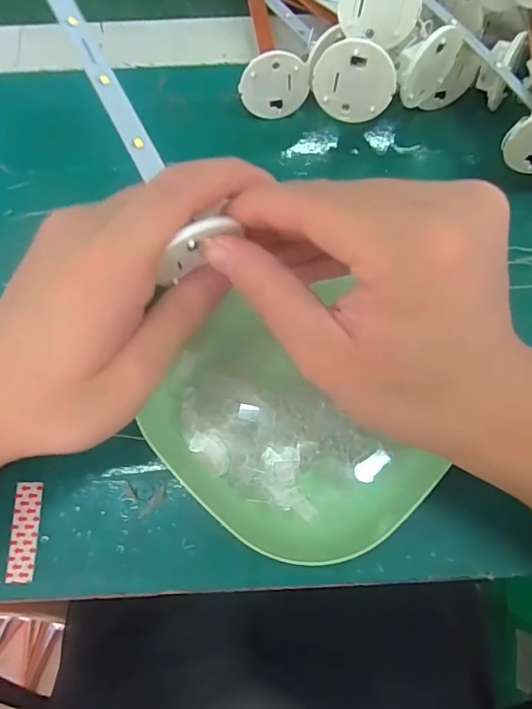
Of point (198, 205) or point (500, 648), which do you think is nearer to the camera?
point (198, 205)

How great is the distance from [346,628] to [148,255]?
1.471 ft

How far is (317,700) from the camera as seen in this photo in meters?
0.44

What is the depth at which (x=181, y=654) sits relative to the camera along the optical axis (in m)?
0.40

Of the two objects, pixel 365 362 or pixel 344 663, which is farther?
pixel 344 663

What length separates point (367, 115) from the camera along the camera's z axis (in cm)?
24.3

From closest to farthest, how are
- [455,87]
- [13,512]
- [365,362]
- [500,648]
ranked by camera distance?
[365,362]
[13,512]
[455,87]
[500,648]

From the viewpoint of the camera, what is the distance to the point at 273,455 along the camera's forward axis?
0.23 m

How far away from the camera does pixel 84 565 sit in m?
0.22

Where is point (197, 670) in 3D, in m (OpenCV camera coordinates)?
(-0.057, 0.265, 0.404)

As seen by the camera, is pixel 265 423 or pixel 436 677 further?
pixel 436 677

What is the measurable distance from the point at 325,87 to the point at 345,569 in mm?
231

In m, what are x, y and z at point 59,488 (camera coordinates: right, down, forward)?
(-0.099, 0.064, 0.231)

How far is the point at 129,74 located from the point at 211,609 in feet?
1.37

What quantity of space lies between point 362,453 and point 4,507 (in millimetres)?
171

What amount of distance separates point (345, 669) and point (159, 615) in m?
0.18

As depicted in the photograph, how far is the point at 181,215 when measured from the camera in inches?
6.33

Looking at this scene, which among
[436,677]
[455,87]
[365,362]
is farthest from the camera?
[436,677]

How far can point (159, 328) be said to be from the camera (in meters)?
0.18

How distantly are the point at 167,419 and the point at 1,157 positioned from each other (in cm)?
19.2

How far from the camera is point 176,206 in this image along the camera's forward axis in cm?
15.8

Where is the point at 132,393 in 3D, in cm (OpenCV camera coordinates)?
(-4.9, 1.4, 17.6)

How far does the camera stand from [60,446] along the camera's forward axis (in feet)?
0.58
